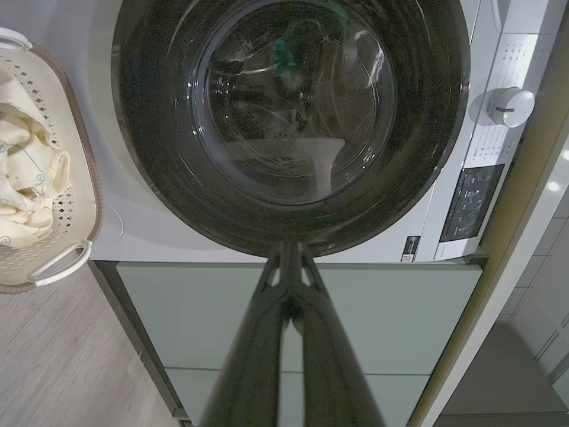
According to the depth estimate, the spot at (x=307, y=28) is 37.4 cm from the camera.
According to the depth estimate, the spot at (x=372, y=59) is 38.1 cm from the camera.
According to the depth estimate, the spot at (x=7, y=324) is 46.4 cm from the camera.
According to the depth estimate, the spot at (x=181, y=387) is 90.9 cm from the camera.
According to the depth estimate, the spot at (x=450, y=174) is 46.0 cm from the camera.
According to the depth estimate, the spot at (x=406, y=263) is 56.5 cm from the camera.
